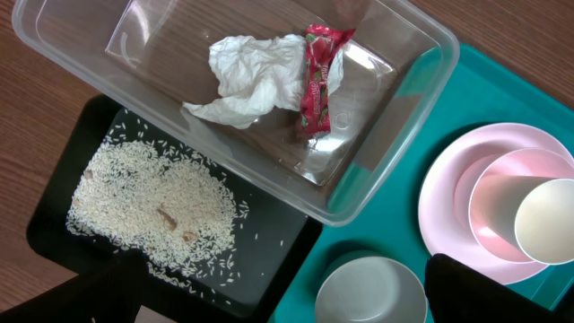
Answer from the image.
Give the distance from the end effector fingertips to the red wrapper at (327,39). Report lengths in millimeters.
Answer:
262 mm.
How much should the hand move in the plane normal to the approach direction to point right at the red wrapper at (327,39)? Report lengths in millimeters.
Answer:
Right: 41 mm and up: 54 mm.
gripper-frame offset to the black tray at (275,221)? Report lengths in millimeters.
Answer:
Left: 15 mm, down: 140 mm and forward: 206 mm.
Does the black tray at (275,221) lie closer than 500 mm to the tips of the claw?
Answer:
Yes.
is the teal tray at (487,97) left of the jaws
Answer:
No.
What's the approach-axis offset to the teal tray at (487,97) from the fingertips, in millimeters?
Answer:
259 mm.
